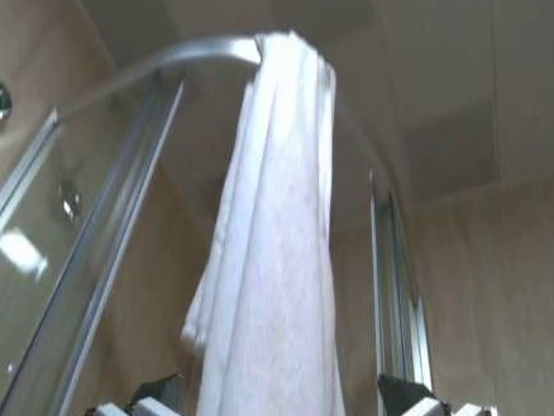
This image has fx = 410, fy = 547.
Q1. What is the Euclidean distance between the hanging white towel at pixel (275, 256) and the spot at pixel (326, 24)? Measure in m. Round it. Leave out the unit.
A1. 0.9

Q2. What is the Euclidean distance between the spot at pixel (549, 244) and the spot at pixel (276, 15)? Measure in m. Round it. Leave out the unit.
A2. 1.0

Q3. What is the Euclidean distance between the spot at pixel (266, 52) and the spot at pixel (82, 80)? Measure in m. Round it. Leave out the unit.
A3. 0.7

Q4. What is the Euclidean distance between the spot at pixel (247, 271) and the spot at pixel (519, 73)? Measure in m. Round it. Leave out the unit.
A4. 1.2

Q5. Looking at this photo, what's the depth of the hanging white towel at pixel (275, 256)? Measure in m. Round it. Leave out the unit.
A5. 0.5

